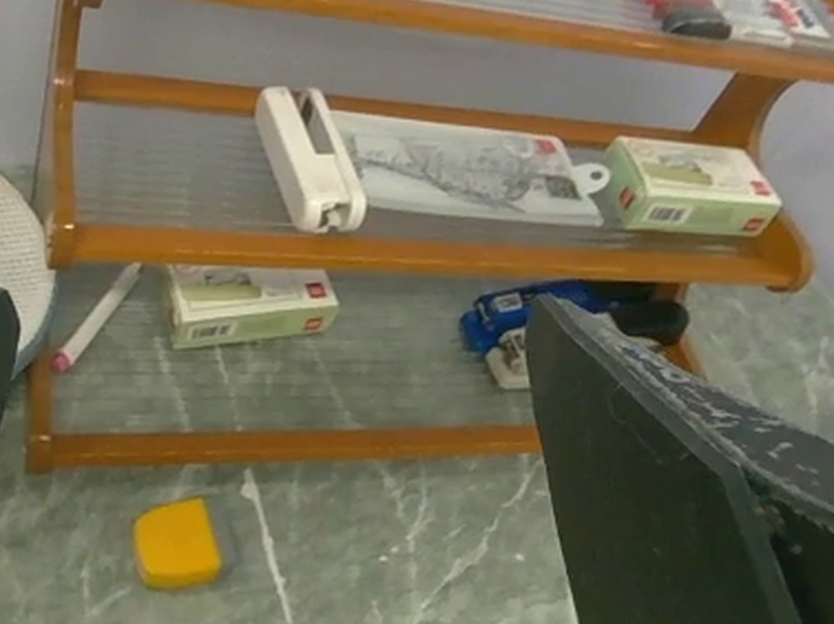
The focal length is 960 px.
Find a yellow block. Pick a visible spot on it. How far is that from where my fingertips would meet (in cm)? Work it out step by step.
Where the fingertips would meet: at (267, 313), depth ~ 14.9 cm
Yellow block: at (182, 554), depth ~ 52.8 cm
Forward = object depth - fingertip depth = 52.8 - 14.9 = 37.9 cm
Right of the fingertips ~ -6.3 cm
Down from the fingertips ~ 17.8 cm
Total distance = sqrt(forward**2 + right**2 + down**2) = sqrt(37.9**2 + (-6.3)**2 + 17.8**2) = 42.3 cm
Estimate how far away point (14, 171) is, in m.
0.723
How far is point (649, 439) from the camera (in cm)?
9.7
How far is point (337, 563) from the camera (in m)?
0.573
